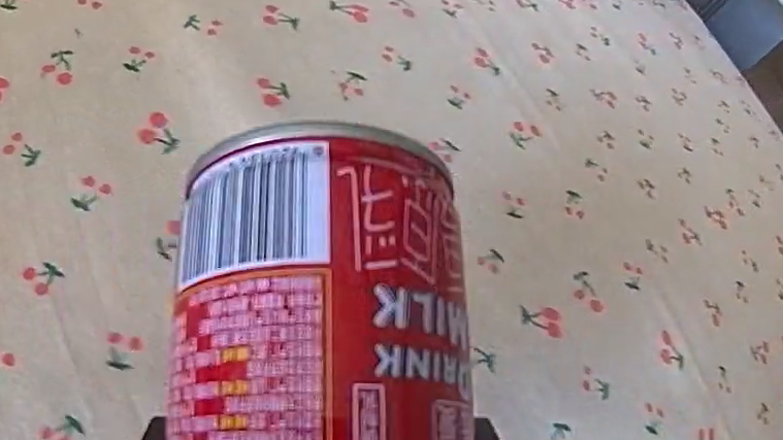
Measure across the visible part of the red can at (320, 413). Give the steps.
Physical span ≈ 4.7 cm
Endpoints: (165, 413), (474, 413)
Span in pixels = 474 - 165 = 309 px
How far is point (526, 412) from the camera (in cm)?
19.7
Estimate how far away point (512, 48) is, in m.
0.282
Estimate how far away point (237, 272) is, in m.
0.091
